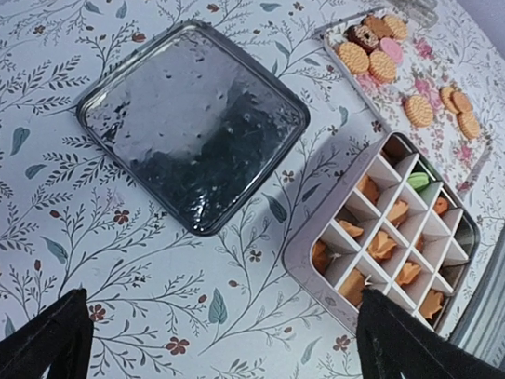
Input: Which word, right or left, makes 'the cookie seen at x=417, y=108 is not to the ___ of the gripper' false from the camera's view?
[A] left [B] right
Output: B
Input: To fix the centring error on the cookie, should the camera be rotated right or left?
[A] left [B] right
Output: B
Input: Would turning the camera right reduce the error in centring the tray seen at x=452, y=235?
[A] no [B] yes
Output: B
